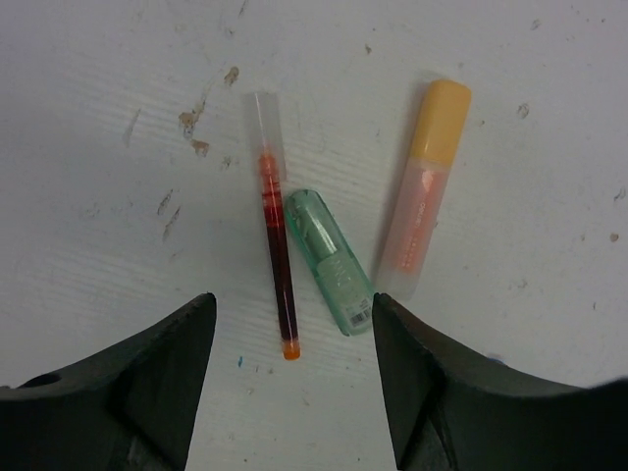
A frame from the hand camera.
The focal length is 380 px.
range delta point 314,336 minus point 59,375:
143 mm
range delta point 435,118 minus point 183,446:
82 mm
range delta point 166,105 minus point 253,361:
-33 mm
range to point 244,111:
190 mm
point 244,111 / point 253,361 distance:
135 mm
